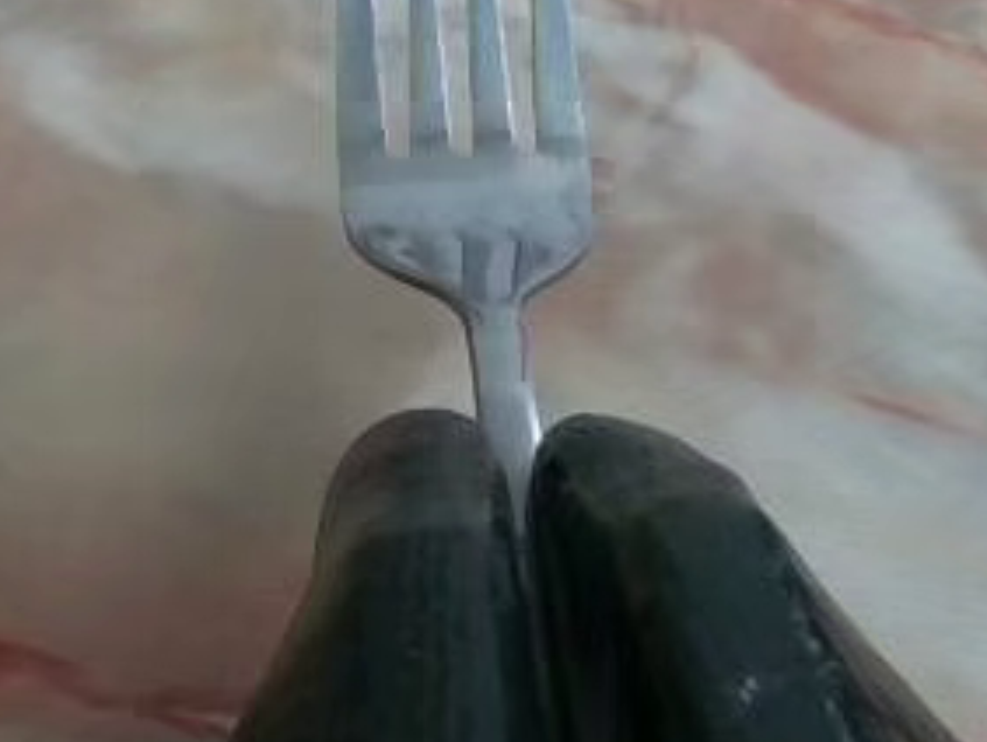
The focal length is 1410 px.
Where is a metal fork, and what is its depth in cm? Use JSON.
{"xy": [488, 222], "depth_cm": 13.3}
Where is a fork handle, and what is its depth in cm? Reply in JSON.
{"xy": [495, 327], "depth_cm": 12.5}
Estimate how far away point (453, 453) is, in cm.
9.6
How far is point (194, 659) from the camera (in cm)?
12.0
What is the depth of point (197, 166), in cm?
16.7
